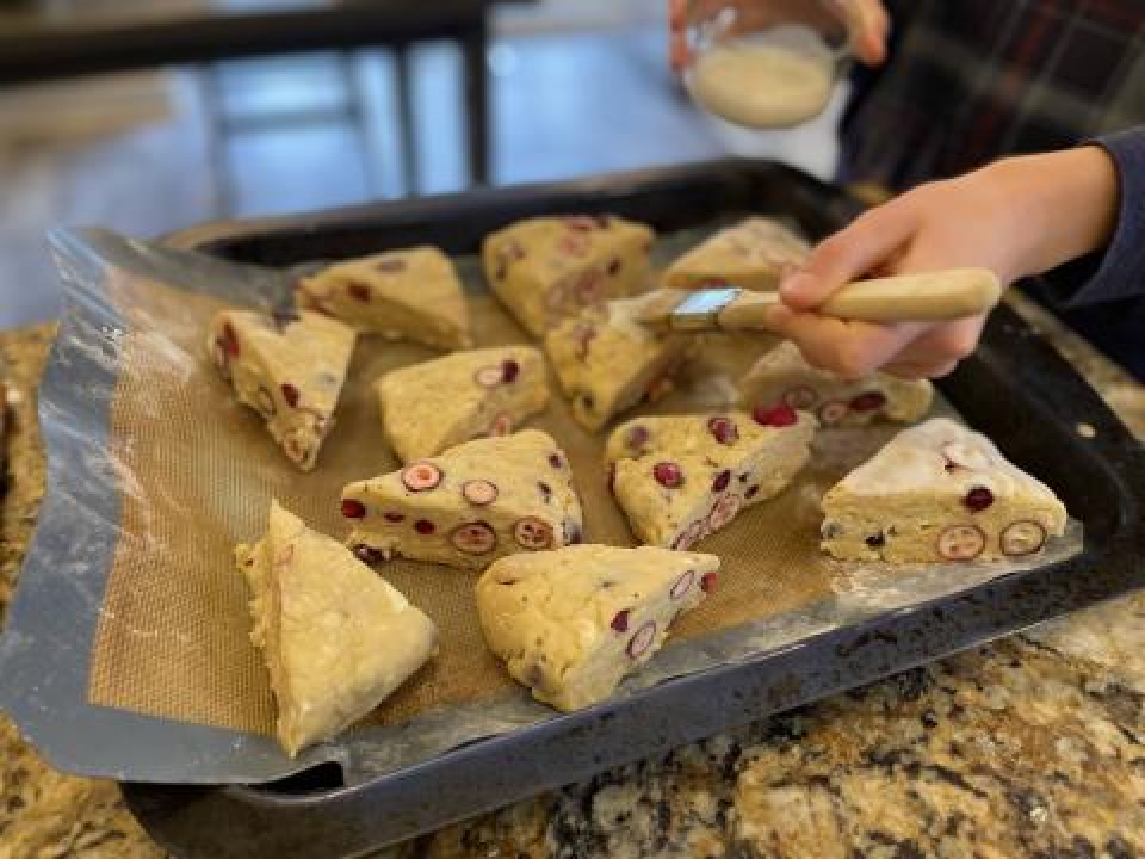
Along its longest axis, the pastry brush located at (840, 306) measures 15.8 cm.
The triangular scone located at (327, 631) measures 6.7 cm across.
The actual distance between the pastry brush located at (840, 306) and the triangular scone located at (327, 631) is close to 27.0 cm.
